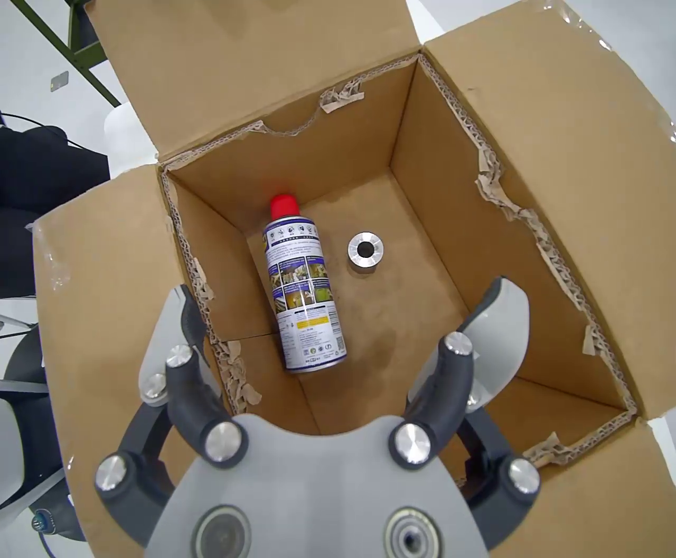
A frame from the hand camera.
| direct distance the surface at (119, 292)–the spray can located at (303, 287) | 14.5 centimetres |
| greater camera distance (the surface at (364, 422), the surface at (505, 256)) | the surface at (364, 422) |
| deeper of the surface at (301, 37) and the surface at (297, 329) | the surface at (297, 329) |
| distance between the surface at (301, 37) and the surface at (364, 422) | 36.7 centimetres |
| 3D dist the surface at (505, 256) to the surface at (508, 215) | 3.8 centimetres |
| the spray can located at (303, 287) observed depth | 25.2 centimetres |
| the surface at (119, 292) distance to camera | 16.8 centimetres |
